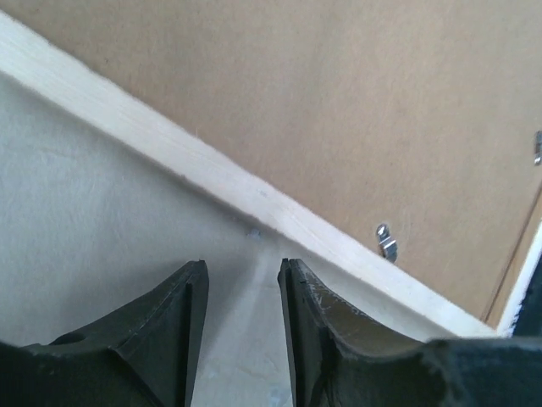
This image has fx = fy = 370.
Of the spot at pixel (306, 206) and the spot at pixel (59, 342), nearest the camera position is the spot at pixel (59, 342).
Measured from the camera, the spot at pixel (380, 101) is 6.9 inches away.
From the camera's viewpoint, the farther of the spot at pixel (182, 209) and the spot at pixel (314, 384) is the spot at pixel (182, 209).
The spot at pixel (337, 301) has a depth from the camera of 3.9 inches.
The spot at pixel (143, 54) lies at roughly 5.1 inches from the camera.
